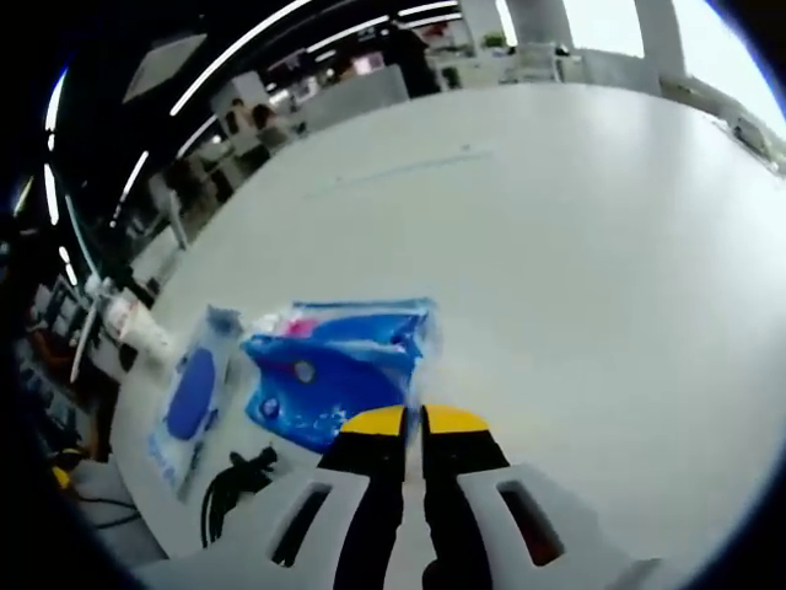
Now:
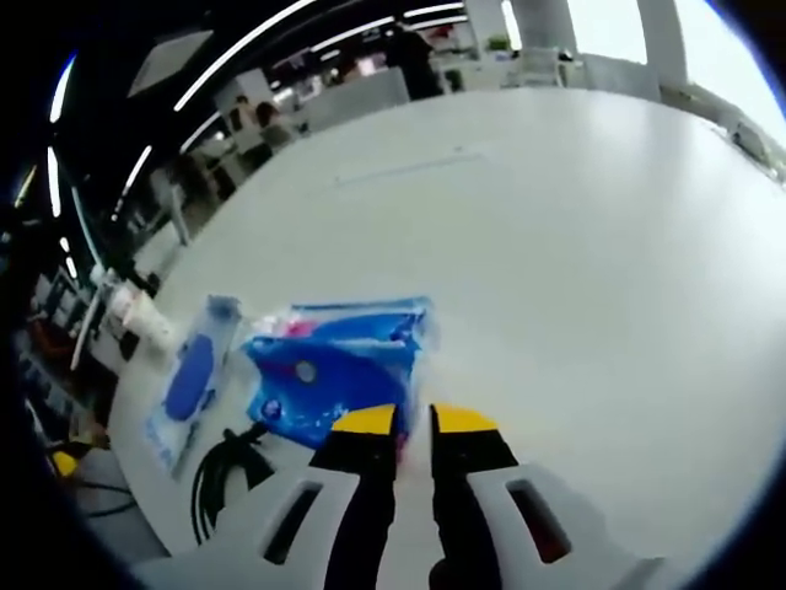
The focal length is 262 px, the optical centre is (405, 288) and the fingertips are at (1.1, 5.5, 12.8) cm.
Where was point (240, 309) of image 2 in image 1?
[241, 322]
